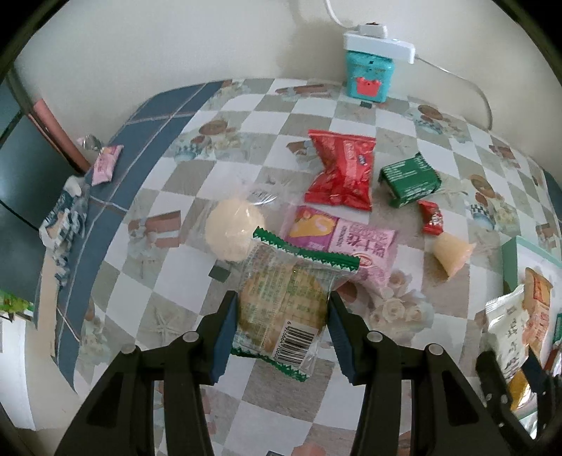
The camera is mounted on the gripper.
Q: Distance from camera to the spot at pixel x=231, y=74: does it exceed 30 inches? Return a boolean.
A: false
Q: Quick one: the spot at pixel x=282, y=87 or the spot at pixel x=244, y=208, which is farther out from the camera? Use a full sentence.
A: Of the spot at pixel x=244, y=208 and the spot at pixel x=282, y=87, the camera is farther from the spot at pixel x=282, y=87.
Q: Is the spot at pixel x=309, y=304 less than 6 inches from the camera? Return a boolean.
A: true
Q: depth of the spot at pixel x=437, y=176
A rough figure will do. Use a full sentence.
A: The z-distance from the camera to the spot at pixel x=437, y=176 is 8 inches.
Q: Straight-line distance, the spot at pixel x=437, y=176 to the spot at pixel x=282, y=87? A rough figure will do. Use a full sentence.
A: The Euclidean distance from the spot at pixel x=437, y=176 to the spot at pixel x=282, y=87 measures 12 inches.
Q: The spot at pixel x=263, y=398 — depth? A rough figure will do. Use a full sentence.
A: The photo places the spot at pixel x=263, y=398 at a depth of 6 inches.
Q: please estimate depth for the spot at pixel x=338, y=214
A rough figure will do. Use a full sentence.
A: The spot at pixel x=338, y=214 sits 8 inches from the camera.
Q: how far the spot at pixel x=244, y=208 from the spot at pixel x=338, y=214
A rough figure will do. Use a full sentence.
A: The Euclidean distance from the spot at pixel x=244, y=208 to the spot at pixel x=338, y=214 measures 4 inches.
